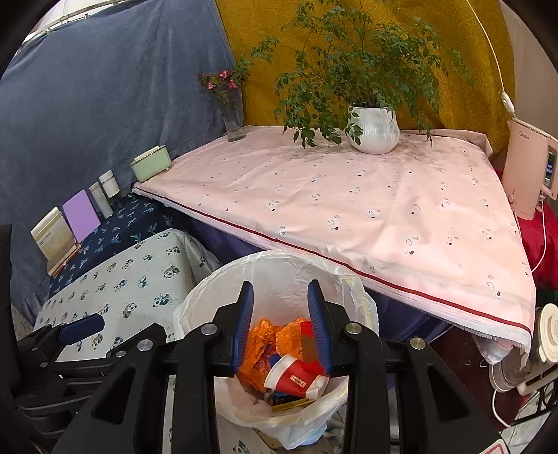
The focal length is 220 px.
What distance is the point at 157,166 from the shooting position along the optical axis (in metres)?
0.851

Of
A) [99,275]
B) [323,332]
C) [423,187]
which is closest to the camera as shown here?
[323,332]

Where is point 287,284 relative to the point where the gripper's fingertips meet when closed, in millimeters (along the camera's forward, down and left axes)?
(236, 49, -11)

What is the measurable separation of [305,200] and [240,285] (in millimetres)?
196

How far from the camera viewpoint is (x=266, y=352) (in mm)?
378

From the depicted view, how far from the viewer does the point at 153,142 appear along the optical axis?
3.028 ft

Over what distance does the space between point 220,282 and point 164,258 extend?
0.591 feet

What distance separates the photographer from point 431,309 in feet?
0.649

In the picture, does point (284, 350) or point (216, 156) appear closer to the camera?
point (284, 350)

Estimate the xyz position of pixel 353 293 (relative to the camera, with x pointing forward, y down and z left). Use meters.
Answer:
(0.253, 0.073, -0.090)

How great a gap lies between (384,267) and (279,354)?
0.264 metres

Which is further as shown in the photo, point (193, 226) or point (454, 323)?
point (193, 226)

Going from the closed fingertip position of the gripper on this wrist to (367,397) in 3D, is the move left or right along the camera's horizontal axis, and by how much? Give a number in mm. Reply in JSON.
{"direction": "right", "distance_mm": 24}

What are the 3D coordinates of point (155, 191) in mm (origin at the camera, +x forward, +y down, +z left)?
(676, -154, 450)

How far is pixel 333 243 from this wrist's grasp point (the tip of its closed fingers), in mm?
179

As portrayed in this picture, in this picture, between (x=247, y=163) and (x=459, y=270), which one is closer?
(x=459, y=270)

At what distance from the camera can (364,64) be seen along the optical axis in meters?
0.359

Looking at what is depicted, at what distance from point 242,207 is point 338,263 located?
0.706 feet

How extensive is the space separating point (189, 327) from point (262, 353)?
0.564 ft

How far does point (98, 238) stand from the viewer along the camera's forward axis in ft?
2.221

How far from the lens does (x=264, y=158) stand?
0.664 meters

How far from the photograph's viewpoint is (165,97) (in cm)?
84.2

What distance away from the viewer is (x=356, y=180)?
435 mm

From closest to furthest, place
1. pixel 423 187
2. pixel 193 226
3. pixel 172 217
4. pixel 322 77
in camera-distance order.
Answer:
1. pixel 423 187
2. pixel 322 77
3. pixel 172 217
4. pixel 193 226

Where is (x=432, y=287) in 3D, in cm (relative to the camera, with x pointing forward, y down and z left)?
(20.2, 6.2, -17.8)

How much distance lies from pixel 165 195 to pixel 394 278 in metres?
0.647

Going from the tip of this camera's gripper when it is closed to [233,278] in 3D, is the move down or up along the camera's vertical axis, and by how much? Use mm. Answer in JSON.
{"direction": "down", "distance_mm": 34}
